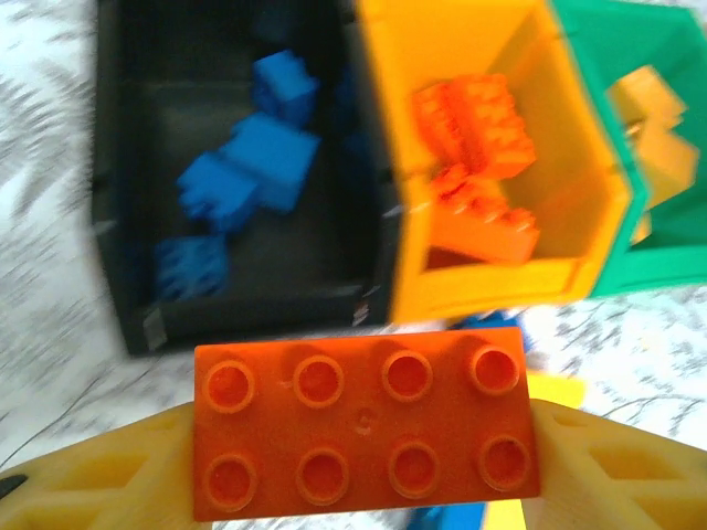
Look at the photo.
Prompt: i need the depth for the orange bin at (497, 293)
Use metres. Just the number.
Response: 0.225

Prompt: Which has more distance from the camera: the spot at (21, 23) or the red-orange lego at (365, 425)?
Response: spot at (21, 23)

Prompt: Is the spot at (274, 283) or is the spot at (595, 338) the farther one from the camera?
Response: spot at (595, 338)

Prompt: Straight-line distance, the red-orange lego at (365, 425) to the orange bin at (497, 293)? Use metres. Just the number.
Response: 0.164

